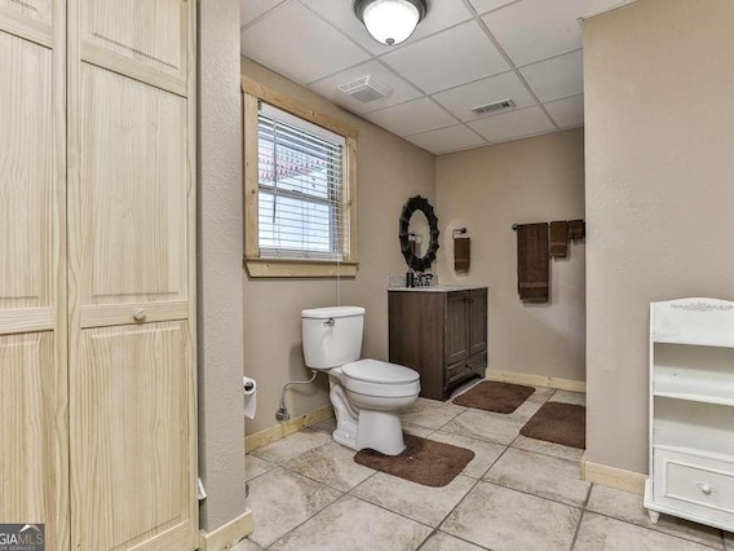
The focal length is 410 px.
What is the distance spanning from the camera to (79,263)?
1.25 m

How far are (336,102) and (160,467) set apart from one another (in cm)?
255

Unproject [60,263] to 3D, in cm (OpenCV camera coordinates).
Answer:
(-90, -4, 121)

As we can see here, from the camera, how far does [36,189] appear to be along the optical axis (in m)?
1.17

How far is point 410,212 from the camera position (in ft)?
12.6

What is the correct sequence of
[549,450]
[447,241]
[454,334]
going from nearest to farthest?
[549,450]
[454,334]
[447,241]

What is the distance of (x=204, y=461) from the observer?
1.53 metres

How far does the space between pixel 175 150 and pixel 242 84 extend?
109 centimetres

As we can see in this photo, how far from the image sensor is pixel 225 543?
5.14ft

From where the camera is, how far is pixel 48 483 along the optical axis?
1189 mm

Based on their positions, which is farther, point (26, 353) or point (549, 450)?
point (549, 450)

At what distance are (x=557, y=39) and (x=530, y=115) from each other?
1.09 meters

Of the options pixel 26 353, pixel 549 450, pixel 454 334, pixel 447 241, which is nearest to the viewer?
pixel 26 353

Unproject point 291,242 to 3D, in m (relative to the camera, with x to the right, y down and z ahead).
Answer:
(-0.50, -0.22, 2.73)

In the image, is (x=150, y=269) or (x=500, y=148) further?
(x=500, y=148)

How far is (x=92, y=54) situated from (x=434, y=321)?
2680 millimetres

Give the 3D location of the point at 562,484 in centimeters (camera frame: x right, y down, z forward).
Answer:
(97, 103, 200)

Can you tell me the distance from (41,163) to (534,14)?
216 centimetres

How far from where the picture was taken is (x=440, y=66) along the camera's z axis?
249 centimetres

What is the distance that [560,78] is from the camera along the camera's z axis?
8.60 feet

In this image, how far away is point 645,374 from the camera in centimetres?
189

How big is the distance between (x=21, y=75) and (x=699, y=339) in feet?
8.33

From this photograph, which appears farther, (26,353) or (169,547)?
(169,547)
